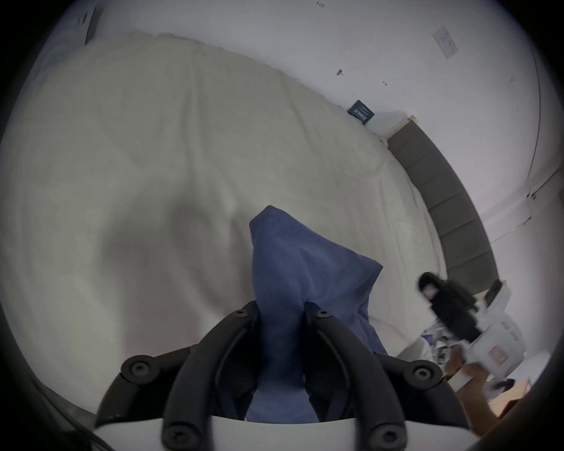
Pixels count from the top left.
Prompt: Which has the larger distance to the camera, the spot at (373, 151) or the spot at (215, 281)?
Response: spot at (373, 151)

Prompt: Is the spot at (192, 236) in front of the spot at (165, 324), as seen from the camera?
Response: nope

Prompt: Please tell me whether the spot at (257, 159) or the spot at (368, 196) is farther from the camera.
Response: spot at (368, 196)

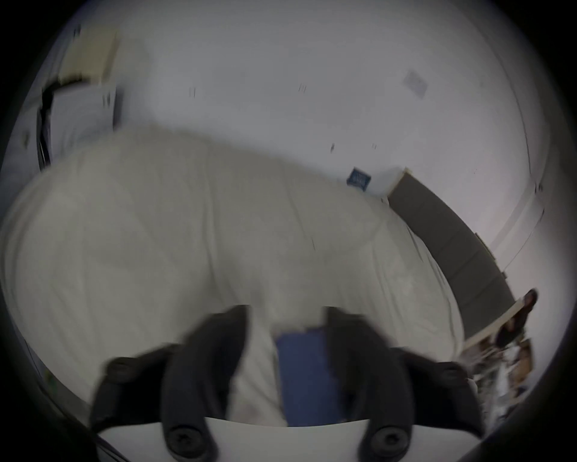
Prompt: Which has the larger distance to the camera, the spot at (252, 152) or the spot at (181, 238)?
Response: spot at (252, 152)

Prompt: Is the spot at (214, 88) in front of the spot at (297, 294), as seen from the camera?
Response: nope

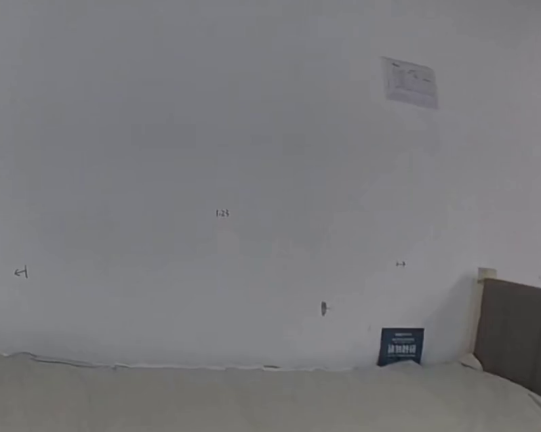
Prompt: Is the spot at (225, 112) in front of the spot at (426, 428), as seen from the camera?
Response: nope

